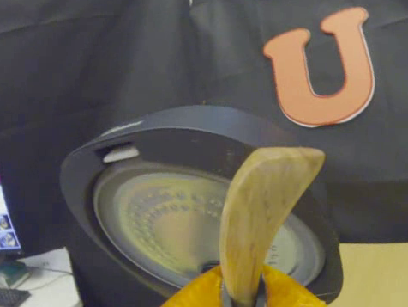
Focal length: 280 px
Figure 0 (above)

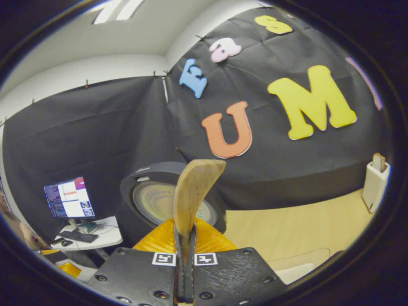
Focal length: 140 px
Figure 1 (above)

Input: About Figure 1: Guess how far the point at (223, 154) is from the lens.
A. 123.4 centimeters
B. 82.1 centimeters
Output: B.
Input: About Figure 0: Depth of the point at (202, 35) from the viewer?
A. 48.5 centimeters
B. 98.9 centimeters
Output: B.
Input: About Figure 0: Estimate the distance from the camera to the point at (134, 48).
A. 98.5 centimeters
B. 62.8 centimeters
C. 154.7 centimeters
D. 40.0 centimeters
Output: A.
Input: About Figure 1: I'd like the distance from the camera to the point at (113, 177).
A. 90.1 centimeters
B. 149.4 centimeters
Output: A.
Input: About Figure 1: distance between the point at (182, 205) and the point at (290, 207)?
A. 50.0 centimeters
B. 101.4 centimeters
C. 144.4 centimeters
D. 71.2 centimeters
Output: D.
